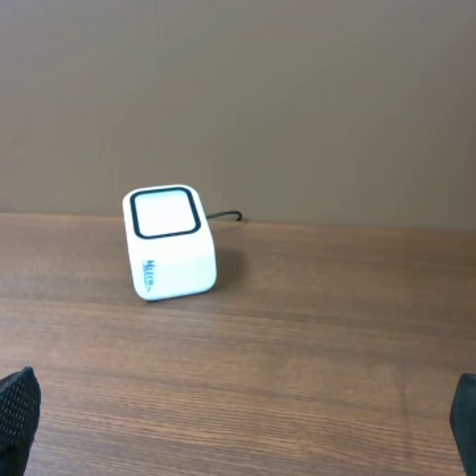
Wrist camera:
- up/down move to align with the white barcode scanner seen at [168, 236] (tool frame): 0.118 m down
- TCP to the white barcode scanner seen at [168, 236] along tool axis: 0.344 m
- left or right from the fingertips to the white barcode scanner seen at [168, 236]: Left
